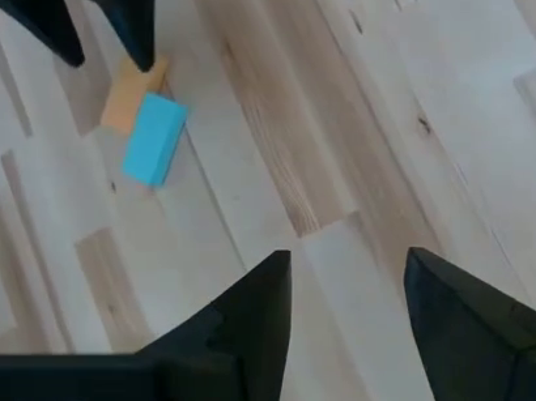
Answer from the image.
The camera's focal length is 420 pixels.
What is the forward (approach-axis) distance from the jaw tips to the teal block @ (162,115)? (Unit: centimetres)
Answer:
19.9
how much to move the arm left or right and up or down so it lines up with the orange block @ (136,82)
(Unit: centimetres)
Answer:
left by 13.3 and up by 2.6
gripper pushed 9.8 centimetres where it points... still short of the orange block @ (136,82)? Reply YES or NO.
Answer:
YES
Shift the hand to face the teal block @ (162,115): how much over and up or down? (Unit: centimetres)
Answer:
left by 11.2 and up by 0.5
